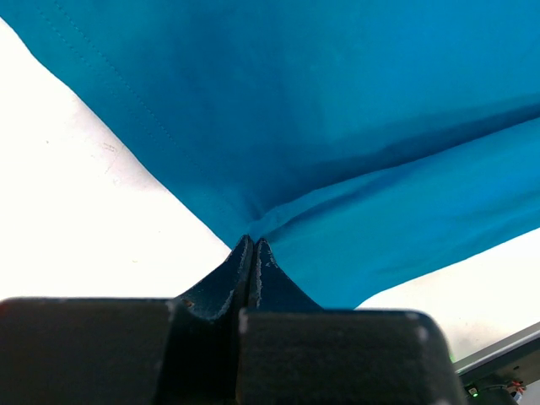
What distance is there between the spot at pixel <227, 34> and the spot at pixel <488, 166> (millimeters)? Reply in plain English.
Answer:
Around 174 millimetres.
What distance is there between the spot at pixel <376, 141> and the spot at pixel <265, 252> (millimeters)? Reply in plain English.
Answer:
Around 102 millimetres.
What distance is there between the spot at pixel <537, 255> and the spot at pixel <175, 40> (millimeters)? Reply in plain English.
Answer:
Around 310 millimetres.
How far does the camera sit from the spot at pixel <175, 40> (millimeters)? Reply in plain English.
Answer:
Depth: 138 millimetres.
